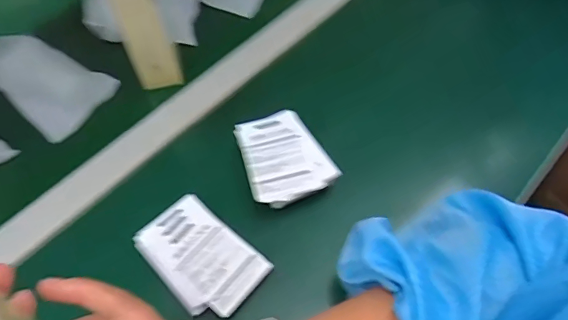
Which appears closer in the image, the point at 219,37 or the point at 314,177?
the point at 314,177

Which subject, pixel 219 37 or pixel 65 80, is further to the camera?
pixel 219 37

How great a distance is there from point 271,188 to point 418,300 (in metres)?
0.175

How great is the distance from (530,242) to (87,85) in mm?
452

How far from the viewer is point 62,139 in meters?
0.488

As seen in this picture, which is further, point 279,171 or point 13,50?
point 13,50

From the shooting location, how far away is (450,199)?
36.4cm

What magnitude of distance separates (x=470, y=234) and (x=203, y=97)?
1.145 ft

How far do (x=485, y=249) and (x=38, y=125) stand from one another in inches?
17.54

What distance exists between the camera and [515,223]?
1.018 feet

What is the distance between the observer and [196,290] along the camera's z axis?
0.366 metres

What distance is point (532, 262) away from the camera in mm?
287

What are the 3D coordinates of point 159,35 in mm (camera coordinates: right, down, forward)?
(-132, -132, 477)

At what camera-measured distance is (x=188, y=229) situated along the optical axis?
1.288ft

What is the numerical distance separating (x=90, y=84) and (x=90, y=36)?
0.242 feet

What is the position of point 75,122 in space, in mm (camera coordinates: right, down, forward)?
(-229, -41, 493)

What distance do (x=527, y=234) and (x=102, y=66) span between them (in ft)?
1.534

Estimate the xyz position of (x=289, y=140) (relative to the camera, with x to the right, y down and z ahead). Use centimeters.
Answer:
(0.5, -1.8, 42.6)

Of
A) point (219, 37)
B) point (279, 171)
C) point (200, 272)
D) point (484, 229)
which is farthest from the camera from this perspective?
point (219, 37)

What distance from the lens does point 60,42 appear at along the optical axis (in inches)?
20.92

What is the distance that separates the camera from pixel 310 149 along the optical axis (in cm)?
42.3

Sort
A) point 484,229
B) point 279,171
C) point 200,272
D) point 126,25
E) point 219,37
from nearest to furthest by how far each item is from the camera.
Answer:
1. point 484,229
2. point 200,272
3. point 279,171
4. point 126,25
5. point 219,37

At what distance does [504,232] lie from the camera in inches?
12.18
